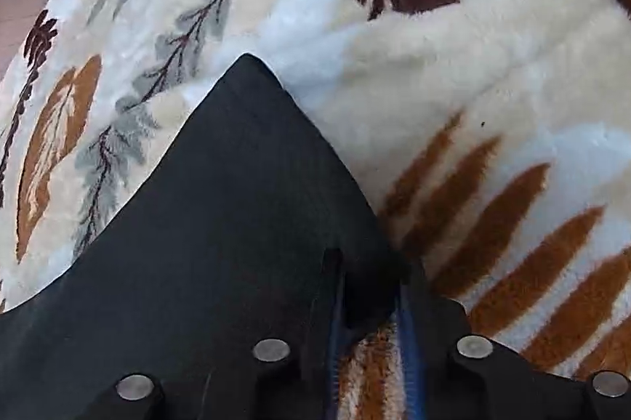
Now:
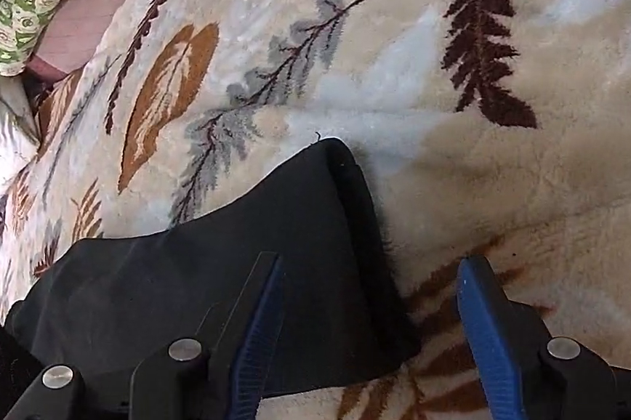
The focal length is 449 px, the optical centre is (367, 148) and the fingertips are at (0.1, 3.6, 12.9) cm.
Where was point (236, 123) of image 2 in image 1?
[130, 122]
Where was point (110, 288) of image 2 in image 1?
[17, 363]
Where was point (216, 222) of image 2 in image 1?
[129, 217]
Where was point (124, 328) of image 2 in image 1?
[40, 389]
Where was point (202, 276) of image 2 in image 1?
[125, 283]
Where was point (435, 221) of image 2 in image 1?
[380, 127]
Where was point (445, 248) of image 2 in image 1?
[399, 151]
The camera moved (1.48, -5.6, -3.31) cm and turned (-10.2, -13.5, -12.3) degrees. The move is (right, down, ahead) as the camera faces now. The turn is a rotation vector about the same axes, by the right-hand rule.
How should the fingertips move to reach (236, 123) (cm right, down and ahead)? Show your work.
Same point in image 1: (130, 122)
Lens distortion: significant, but it mostly cancels in the depth
With the camera's turn undone = (130, 122) rotated by (10.2, 13.5, 12.3) degrees = (265, 9)
Shift in y = 9 − 123 = -114 px
Pixels from centre = 9 − 148 = -139 px
Depth = (focal length × move down − pixels from centre × move ahead) ÷ shift = (449 × (-5.6) − (-139) × (-3.31)) ÷ (-114) = (-2514.4 − 460.09) ÷ (-114) = -2974.49 ÷ (-114) = 26.1 cm
Right of the camera ≈ -7.8 cm
Down from the camera ≈ -1.5 cm
Offset = (right, down, depth) − fingertips = (-7.8, -1.5, 26.1) − (0.1, 3.6, 12.9) = (-7.9, -5.1, 13.2) cm
Would the fingertips close on that exact spot? no
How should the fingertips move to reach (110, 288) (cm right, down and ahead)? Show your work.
Same point in image 1: (17, 363)
Lens distortion: too large to triangulate
Estimated depth ≈ 28.0 cm
Right of the camera ≈ -18.9 cm
Down from the camera ≈ 10.4 cm
Offset = (right, down, depth) − fingertips = (-18.9, 10.4, 28.0) − (0.1, 3.6, 12.9) = (-19.0, 6.8, 15.1) cm
Would the fingertips close on that exact spot? no
